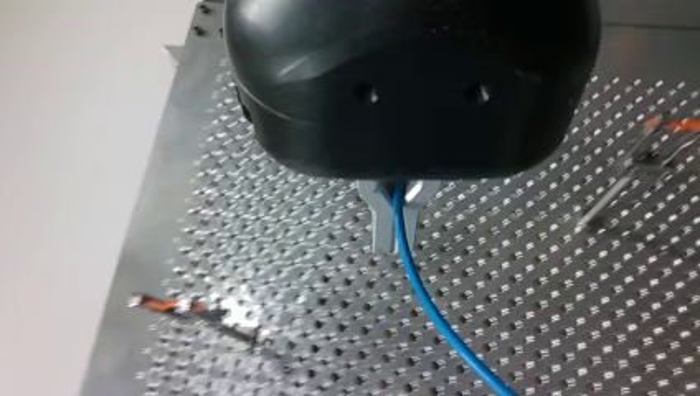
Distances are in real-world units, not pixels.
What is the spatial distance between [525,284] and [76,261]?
40.9cm

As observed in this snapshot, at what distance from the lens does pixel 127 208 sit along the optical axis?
48.6 centimetres

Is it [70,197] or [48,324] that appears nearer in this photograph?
[48,324]

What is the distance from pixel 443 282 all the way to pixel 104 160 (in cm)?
35.5

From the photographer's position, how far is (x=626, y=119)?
47.5 cm

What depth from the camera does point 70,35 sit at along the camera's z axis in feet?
1.864

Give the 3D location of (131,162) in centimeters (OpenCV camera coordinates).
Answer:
(-22.5, -5.1, 50.5)

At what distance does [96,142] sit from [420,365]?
388 mm

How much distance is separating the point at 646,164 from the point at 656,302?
0.149 meters

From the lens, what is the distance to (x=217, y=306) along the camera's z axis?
436 mm

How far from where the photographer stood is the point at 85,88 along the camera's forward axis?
1.775 ft

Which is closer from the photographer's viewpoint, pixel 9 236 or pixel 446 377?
pixel 446 377

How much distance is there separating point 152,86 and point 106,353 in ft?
0.921

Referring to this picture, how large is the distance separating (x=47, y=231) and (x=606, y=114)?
0.547m

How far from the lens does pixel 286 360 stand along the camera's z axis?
1.373ft

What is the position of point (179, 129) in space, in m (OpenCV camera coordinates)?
(-0.178, -0.085, 0.508)

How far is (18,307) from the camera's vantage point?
46.4 centimetres

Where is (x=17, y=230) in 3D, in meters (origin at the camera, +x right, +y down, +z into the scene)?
(-0.329, 0.016, 0.489)

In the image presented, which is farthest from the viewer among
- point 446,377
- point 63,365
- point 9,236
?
point 9,236

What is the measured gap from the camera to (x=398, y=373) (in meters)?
0.413

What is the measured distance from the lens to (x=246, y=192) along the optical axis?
47.7 centimetres

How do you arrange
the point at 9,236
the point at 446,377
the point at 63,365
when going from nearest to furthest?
1. the point at 446,377
2. the point at 63,365
3. the point at 9,236

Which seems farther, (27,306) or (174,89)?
(174,89)
